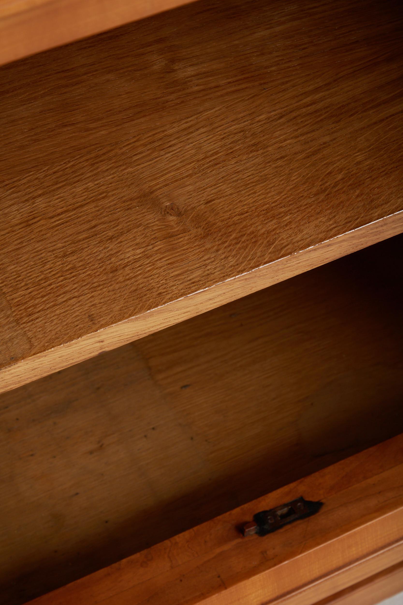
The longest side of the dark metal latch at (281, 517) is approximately 7 centimeters.
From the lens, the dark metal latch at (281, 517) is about 67 centimeters away.
